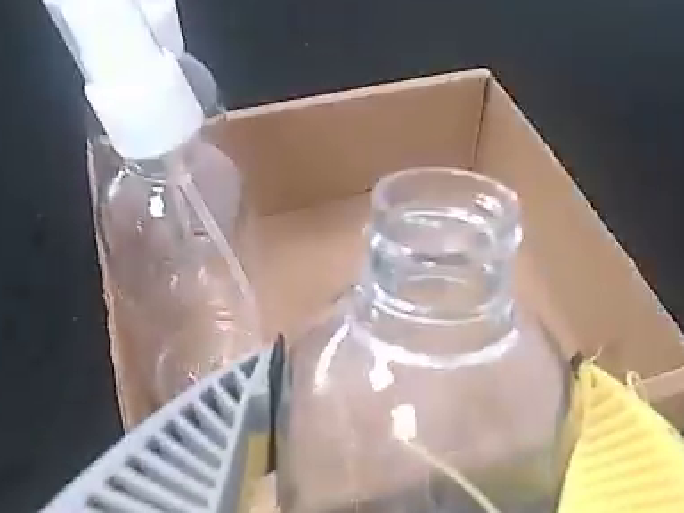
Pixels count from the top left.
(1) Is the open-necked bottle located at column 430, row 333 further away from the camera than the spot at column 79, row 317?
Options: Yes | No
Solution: No
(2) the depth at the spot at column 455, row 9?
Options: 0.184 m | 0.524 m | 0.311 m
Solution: 0.524 m
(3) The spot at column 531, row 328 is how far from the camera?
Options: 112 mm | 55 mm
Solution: 112 mm
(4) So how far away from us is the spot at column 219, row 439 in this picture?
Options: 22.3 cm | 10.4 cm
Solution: 10.4 cm
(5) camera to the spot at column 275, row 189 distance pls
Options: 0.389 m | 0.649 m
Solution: 0.389 m
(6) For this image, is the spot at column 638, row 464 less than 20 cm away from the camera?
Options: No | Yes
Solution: Yes
